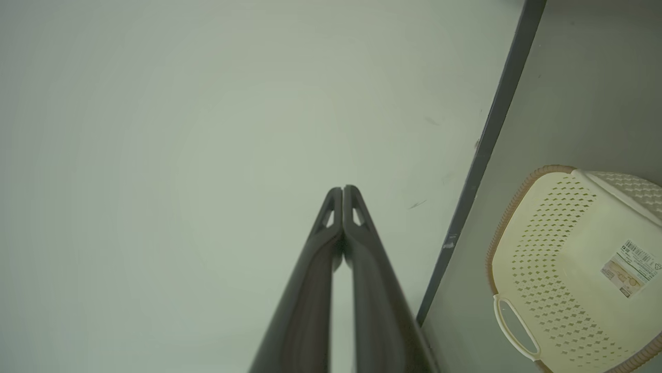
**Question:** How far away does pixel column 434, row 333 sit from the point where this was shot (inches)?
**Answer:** 40.3 inches

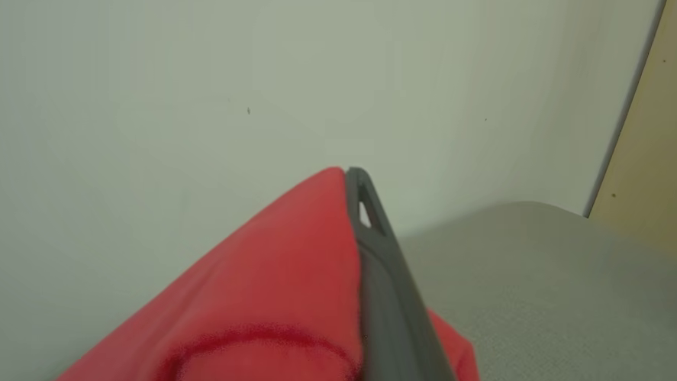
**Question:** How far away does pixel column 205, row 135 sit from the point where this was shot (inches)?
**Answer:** 16.1 inches

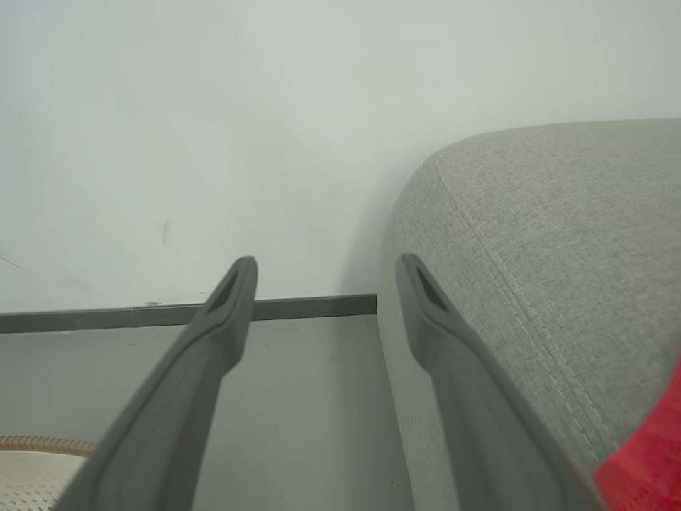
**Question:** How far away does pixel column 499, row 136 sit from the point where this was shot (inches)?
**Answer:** 12.1 inches

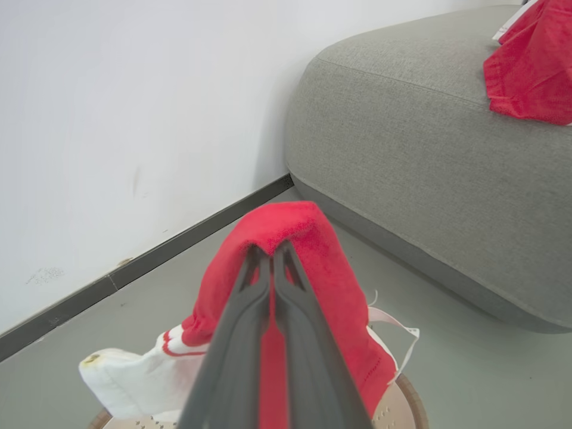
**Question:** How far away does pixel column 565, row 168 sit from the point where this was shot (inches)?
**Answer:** 11.3 inches

